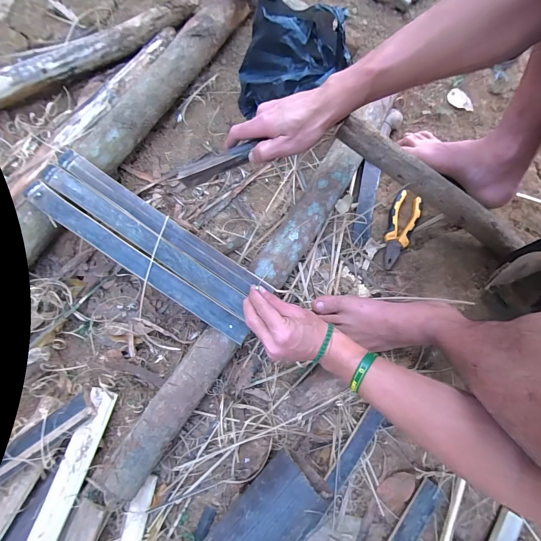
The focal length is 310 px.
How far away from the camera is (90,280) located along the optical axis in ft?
1.64

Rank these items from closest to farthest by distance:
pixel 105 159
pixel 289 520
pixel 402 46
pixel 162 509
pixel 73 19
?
1. pixel 402 46
2. pixel 289 520
3. pixel 162 509
4. pixel 105 159
5. pixel 73 19

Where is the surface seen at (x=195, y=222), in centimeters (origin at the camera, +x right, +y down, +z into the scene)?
(-13.4, -8.7, 55.2)

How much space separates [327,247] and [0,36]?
0.81 meters

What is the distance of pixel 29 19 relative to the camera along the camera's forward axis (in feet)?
2.17

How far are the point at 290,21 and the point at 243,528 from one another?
28.43 inches

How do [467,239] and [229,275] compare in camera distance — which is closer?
[229,275]

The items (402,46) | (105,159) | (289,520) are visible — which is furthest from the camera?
(105,159)

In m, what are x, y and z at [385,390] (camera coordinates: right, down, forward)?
(0.132, 0.137, 0.351)

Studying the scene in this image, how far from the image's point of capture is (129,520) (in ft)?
1.39

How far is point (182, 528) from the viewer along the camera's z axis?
0.45m

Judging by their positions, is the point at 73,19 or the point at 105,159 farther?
the point at 73,19

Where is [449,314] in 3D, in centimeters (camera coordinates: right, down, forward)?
(24.3, 5.9, 41.5)

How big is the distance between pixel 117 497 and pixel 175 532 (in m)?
0.10

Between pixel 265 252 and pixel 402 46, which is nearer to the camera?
pixel 402 46

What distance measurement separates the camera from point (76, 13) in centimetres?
66.9

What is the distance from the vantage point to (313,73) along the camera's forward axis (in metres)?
0.51

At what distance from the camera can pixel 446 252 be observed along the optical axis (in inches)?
22.03

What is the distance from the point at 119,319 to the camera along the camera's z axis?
502 millimetres

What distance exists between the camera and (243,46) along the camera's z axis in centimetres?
64.4

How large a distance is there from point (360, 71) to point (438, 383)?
1.176 feet

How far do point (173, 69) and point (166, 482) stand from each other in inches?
27.12

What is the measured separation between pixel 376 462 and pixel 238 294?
1.114 ft
